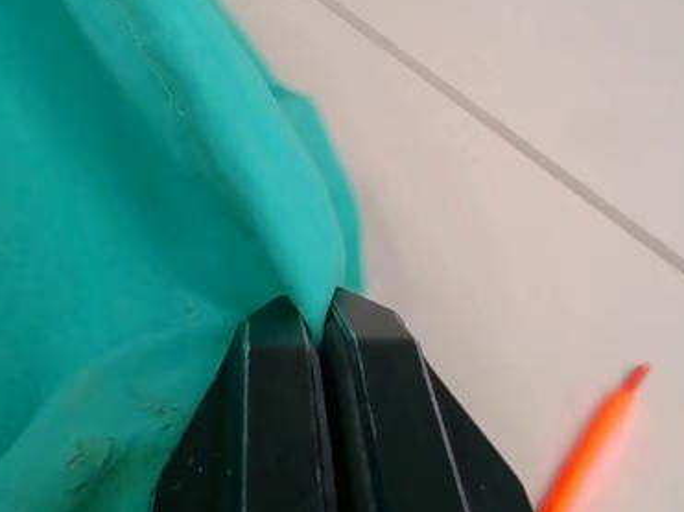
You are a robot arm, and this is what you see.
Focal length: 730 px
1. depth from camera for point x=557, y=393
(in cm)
19 cm
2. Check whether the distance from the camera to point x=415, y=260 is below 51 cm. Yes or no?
yes
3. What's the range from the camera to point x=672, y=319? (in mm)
219 mm
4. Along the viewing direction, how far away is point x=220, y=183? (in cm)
9 cm
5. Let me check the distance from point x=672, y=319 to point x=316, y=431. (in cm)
18 cm
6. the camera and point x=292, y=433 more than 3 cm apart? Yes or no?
yes
